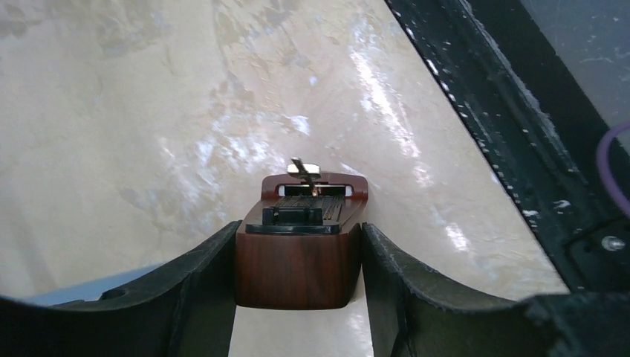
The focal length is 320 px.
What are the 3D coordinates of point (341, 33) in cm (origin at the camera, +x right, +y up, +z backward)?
(2.3, 15.6, -33.5)

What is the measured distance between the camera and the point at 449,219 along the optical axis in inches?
11.83

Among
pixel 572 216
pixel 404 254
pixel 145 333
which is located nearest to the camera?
pixel 145 333

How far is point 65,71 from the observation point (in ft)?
1.148

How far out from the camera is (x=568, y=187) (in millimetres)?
293

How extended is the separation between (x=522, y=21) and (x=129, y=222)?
1.455 feet

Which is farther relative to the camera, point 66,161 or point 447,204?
point 66,161

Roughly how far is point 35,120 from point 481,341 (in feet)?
1.495

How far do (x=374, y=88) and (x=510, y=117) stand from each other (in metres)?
0.134

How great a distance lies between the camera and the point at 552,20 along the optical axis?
12.35 inches

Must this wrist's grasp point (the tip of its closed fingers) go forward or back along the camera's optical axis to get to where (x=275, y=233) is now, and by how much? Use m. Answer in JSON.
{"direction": "back", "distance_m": 0.039}

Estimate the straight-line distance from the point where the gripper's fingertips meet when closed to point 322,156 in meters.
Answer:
0.176

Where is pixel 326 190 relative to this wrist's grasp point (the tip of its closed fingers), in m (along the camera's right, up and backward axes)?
(0.013, 0.018, -0.081)

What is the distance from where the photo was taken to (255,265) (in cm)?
10.7

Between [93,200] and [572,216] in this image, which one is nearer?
[572,216]

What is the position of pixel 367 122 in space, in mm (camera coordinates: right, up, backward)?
(47, 59, -320)

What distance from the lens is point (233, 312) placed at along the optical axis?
12.2 centimetres

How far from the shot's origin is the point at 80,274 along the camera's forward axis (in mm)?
315

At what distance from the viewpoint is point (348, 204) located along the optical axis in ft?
0.642

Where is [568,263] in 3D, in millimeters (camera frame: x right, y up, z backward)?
(224, -74, -285)

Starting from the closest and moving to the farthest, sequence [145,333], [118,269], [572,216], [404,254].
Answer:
[145,333], [404,254], [572,216], [118,269]

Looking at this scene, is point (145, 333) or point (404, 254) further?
point (404, 254)

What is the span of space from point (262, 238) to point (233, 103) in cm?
25.5

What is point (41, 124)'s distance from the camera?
34.2 centimetres

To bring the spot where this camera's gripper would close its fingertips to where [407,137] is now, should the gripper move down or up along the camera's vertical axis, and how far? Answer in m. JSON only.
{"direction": "up", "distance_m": 0.067}

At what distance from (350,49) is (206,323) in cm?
30.5

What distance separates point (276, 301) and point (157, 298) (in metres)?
0.044
